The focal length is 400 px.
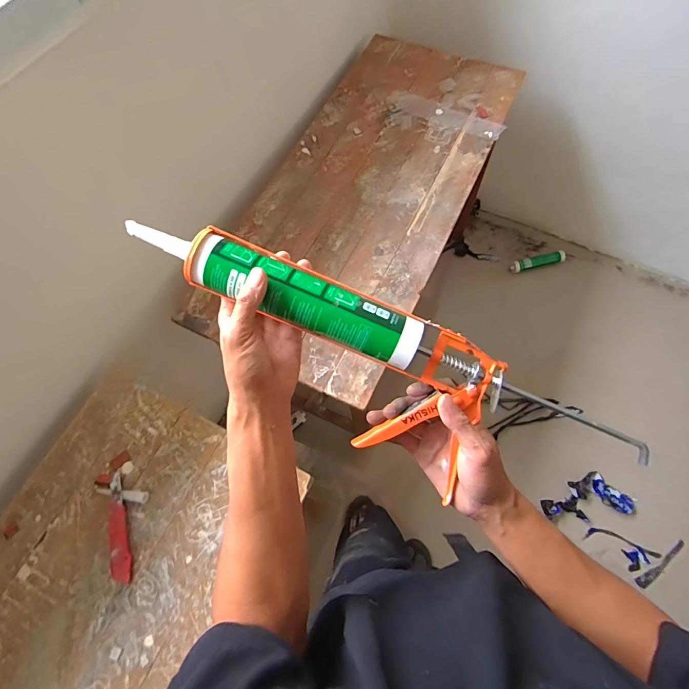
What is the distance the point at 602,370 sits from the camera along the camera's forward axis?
143.1 cm

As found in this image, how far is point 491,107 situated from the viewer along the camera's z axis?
1.03 m

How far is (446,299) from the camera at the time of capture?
170.5 centimetres

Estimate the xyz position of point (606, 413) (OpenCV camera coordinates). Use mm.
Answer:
(929, 244, 1403)

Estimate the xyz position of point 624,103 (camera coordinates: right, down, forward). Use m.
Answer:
(1.121, -0.967, 1.588)

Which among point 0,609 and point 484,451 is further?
point 0,609

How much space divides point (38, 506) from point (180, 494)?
25.5 centimetres

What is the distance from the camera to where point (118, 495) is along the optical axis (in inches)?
27.74

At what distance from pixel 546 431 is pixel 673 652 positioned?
1083 mm

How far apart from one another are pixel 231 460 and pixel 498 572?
0.884 feet

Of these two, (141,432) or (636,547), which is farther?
(636,547)

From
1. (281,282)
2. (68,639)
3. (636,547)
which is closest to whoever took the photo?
(281,282)

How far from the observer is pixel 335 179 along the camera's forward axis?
38.50 inches

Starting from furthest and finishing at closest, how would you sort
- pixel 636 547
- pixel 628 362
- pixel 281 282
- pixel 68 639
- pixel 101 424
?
pixel 628 362 → pixel 636 547 → pixel 101 424 → pixel 68 639 → pixel 281 282

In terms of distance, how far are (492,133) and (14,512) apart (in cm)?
130.9

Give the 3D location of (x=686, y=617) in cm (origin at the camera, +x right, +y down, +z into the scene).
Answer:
(99.4, 79.4, 115.1)

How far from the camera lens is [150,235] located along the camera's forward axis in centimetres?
36.9

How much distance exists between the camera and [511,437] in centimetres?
133.9

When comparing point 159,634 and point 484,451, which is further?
point 159,634

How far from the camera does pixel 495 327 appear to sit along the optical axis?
1603 mm

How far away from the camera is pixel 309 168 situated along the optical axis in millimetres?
995

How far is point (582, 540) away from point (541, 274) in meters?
0.94

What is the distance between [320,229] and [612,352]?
117.7 cm
